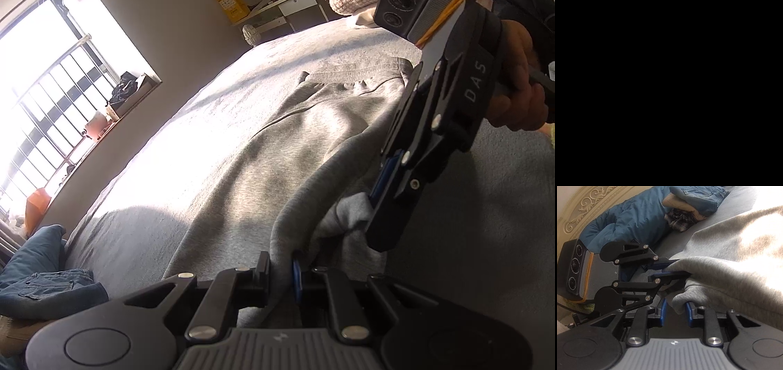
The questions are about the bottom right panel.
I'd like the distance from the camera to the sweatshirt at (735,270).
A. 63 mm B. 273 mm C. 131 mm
C

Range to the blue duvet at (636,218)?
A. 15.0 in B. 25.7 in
B

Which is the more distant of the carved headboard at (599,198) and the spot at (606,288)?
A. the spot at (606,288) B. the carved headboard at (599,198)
B

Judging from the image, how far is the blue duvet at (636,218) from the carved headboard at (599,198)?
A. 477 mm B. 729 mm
B

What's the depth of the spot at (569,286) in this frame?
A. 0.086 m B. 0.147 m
B

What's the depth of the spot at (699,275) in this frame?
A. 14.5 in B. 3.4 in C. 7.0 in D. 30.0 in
C

